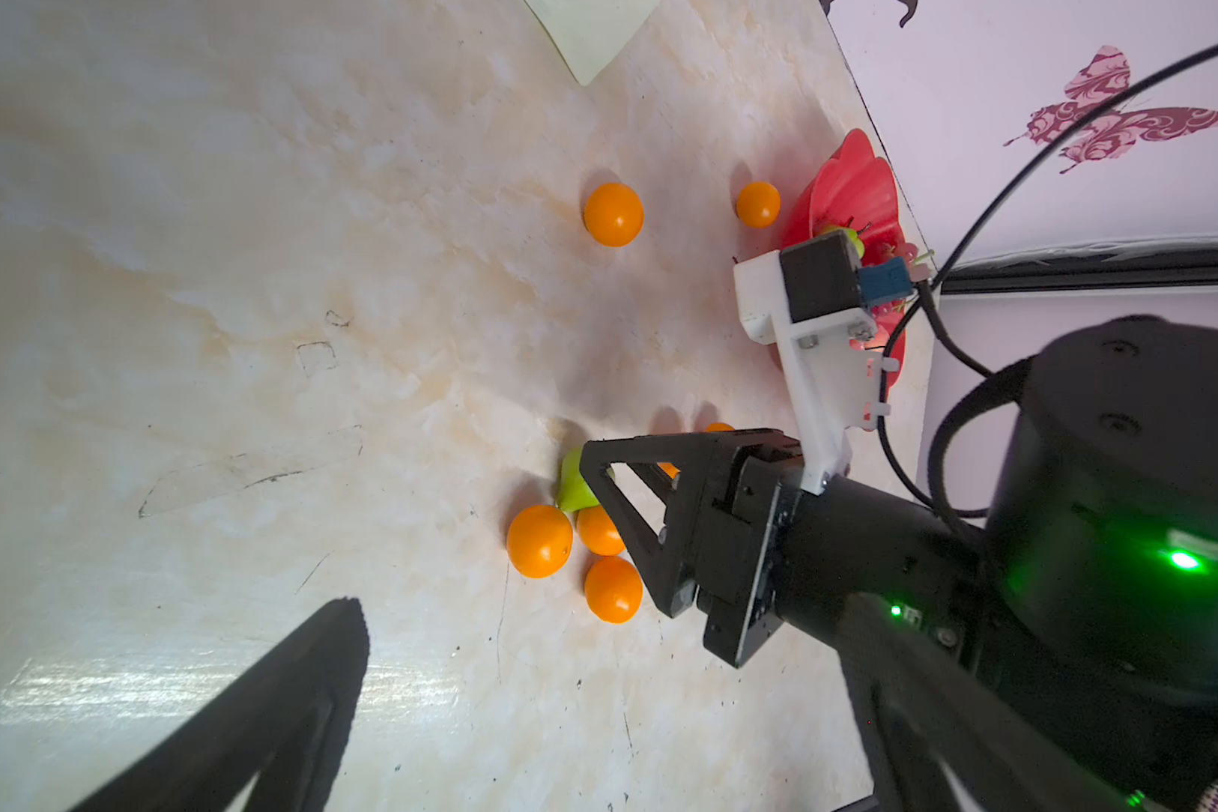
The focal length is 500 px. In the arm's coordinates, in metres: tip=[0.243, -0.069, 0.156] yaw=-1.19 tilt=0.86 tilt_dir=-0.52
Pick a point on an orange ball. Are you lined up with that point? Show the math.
Orange ball: pixel (613, 580)
Going straight down, the gripper lands at: (344, 486)
Error right in the image ≈ 0.135 m
Error up in the image ≈ -0.067 m
Image right, in the arm's axes = (cos(yaw), sin(yaw)) = (cos(-1.19), sin(-1.19)) = (0.372, -0.928)
Image up, in the arm's axes = (-sin(yaw), cos(yaw)) = (0.928, 0.372)
Move = error right × image right + error up × image up = 0.135 × (0.372, -0.928) + (-0.067) × (0.928, 0.372) = (-0.012, -0.150) m
Goal = tip + move = (0.243, -0.069) + (-0.012, -0.150) = (0.231, -0.219) m
Distance to move = √((-0.012)² + (-0.150)²) = 0.150 m
Lined up (within 0.02 m)? 0.150 ≥ 0.02, so no
